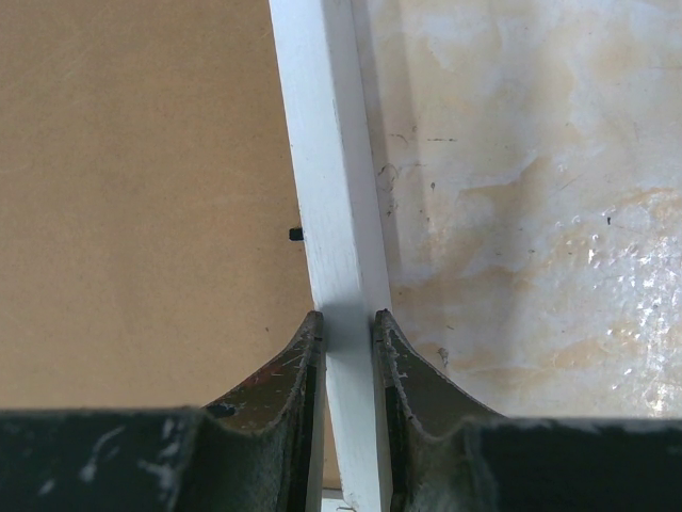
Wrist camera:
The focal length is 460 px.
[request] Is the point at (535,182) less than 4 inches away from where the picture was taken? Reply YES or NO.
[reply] NO
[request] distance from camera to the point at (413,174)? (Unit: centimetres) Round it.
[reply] 16 centimetres
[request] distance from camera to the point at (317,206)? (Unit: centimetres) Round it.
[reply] 14 centimetres
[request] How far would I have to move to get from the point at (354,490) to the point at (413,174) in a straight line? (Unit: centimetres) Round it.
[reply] 11 centimetres
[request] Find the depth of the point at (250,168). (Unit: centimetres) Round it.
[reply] 17 centimetres
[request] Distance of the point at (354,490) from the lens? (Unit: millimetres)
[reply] 153 millimetres
